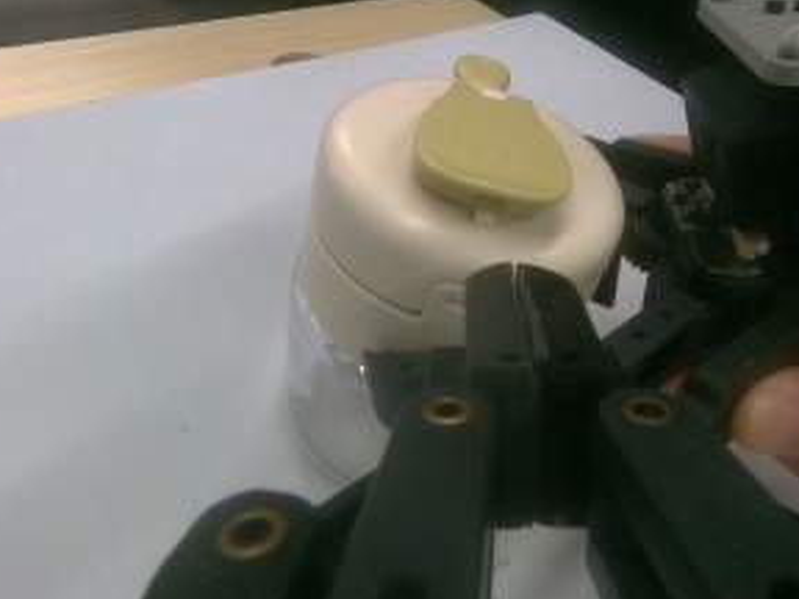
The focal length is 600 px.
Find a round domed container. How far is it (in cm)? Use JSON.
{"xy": [464, 187], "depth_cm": 12.1}
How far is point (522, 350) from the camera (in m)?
0.081
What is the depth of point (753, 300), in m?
0.144
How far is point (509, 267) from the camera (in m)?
0.117
